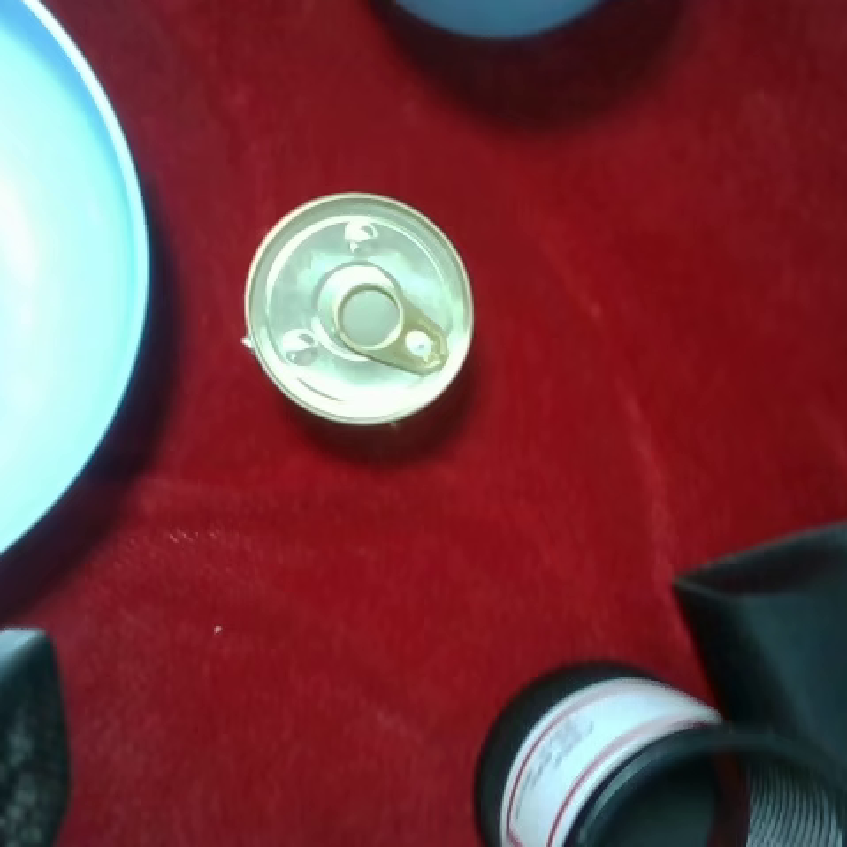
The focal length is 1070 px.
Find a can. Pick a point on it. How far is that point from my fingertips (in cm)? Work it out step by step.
Where the fingertips would meet: at (449, 693), depth: about 12.0 cm
Can: at (359, 315), depth: about 31.0 cm
Ahead = object depth - fingertip depth = 31.0 - 12.0 = 19.0 cm
Right of the fingertips: about -2.2 cm
Down from the fingertips: about -6.1 cm
Straight-line distance = sqrt(ahead^2 + right^2 + down^2) = sqrt(19.0^2 + (-2.2)^2 + (-6.1)^2) = 20.1 cm
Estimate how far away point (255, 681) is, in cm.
33.6
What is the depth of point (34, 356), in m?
0.320
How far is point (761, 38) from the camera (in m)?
0.382
